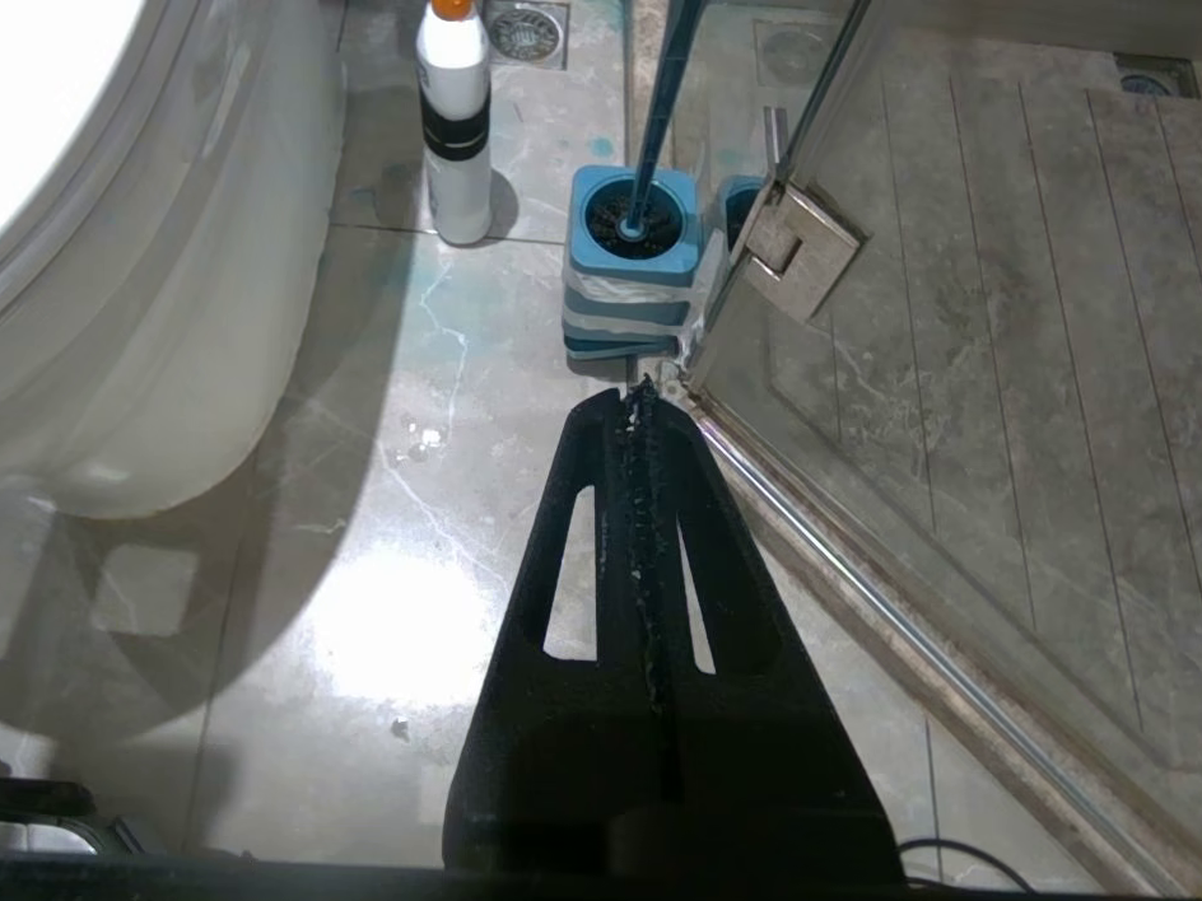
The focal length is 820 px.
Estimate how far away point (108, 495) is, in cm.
68.0
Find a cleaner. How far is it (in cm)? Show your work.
Location: (456, 87)
Opposite edges: (424, 122), (488, 121)
Size in the image = sqrt((488 - 424)^2 + (122 - 121)^2) = 64 px
Actual size ≈ 5.3 cm
Depth = focal length * actual size / size in the image = 820 * 5.3 / 64 = 67.9 cm
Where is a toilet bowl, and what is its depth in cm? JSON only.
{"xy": [31, 169], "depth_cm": 32.0}
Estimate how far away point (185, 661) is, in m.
0.677
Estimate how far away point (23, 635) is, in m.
0.680
